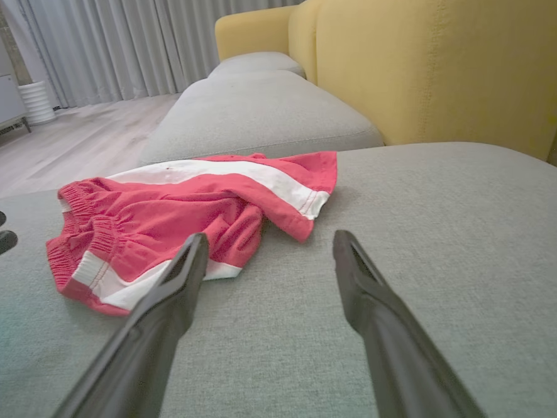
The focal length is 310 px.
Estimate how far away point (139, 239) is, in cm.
25.1
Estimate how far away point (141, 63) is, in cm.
340.0
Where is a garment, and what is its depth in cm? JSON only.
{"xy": [132, 212], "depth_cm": 27.4}
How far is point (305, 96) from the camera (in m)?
0.902
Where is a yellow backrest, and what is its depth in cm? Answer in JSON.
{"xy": [451, 39], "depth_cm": 51.7}
